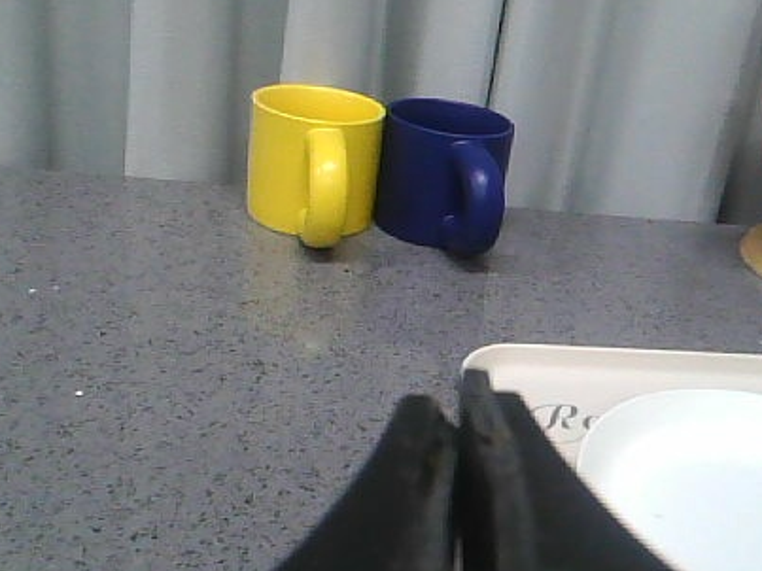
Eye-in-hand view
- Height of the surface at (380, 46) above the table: 4.3 inches
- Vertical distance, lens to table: 9.6 inches
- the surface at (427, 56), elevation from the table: 4.2 inches
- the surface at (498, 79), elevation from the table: 3.8 inches
